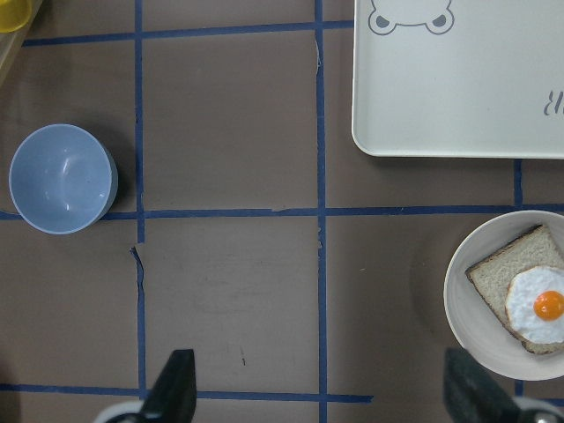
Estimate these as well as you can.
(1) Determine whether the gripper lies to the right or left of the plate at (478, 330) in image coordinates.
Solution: left
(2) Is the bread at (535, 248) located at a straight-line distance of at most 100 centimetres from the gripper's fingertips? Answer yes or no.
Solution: Yes
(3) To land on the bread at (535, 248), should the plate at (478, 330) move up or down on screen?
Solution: up
